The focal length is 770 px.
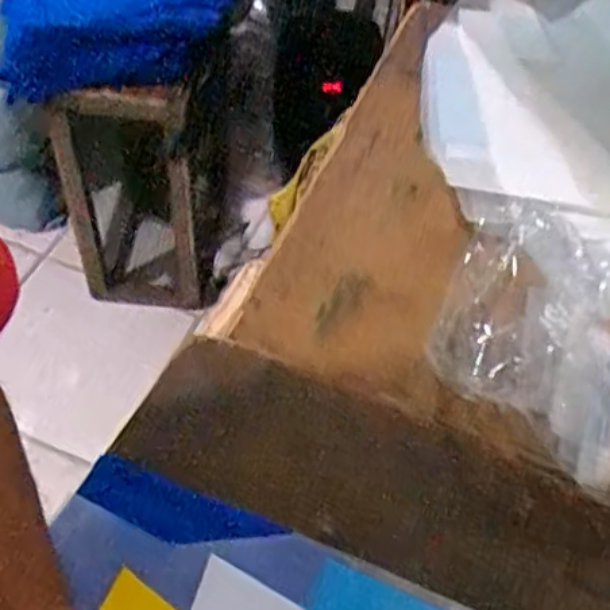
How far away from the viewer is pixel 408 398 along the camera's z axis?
0.688m

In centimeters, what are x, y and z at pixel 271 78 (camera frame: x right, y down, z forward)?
(-8.0, -54.5, 185.0)

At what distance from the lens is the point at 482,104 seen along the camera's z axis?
98.5 centimetres

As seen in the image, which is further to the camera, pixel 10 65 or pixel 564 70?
pixel 10 65

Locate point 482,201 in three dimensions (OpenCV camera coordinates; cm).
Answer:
(18.8, -10.9, 81.6)

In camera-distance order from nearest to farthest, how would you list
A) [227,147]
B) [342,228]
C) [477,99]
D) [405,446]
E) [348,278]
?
[405,446]
[348,278]
[342,228]
[477,99]
[227,147]

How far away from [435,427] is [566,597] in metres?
0.169

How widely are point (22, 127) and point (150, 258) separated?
376 mm

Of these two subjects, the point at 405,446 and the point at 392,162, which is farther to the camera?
the point at 392,162

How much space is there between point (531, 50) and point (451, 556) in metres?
0.647

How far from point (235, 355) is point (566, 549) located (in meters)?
0.326

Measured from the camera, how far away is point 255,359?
0.702 m

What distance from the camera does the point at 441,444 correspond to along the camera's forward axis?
671mm

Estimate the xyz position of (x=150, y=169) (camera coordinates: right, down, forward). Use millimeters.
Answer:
(-290, -254, 1429)

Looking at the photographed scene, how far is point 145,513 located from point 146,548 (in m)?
0.027

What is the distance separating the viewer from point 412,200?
34.31 inches

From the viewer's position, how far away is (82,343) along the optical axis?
1.625 meters

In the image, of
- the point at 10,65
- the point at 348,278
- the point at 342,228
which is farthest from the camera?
the point at 10,65

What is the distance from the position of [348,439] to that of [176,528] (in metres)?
0.171

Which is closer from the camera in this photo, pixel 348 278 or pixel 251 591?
pixel 251 591

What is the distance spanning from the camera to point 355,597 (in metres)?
0.577

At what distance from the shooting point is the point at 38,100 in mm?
1363

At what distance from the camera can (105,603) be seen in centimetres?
56.9
